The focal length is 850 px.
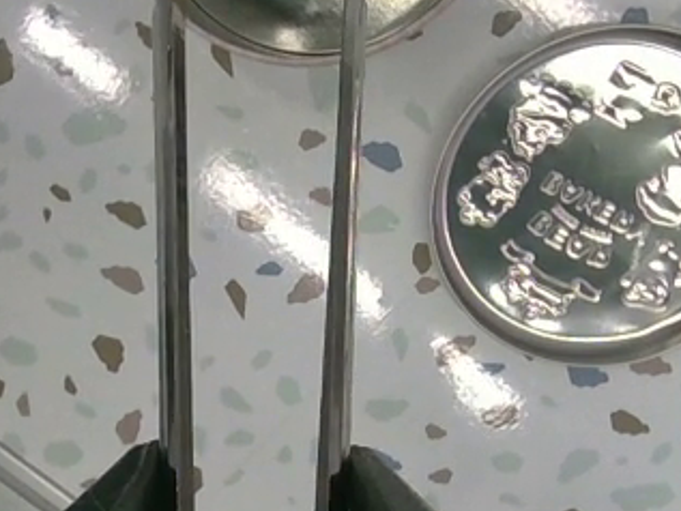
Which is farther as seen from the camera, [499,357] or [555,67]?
[499,357]

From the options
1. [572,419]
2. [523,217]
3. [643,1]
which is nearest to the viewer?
[643,1]

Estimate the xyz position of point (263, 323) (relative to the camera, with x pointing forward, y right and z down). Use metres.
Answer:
(0.389, -0.036, 0.032)

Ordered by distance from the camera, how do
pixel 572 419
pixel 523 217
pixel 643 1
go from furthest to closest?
pixel 572 419 → pixel 523 217 → pixel 643 1

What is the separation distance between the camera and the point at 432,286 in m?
0.379

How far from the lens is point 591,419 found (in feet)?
1.292

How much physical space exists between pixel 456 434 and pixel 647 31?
0.617 ft

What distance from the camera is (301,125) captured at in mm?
363

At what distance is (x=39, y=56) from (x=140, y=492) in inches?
11.51

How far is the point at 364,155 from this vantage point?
365 millimetres

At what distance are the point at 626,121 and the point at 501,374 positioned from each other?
0.119 metres

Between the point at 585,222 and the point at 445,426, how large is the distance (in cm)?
11.1

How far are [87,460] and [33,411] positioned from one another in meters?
0.037

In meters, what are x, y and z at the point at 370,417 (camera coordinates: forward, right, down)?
(0.399, 0.014, 0.077)

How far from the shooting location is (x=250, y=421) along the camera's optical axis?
15.86 inches

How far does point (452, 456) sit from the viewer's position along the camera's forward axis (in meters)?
0.403

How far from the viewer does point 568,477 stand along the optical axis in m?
0.402

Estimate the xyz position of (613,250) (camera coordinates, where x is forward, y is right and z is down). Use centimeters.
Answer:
(37.0, 11.4, -0.1)

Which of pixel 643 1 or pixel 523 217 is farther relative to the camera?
pixel 523 217

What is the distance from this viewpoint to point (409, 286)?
1.248 feet

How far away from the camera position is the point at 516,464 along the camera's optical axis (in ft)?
1.318

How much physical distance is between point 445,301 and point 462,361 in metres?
0.030
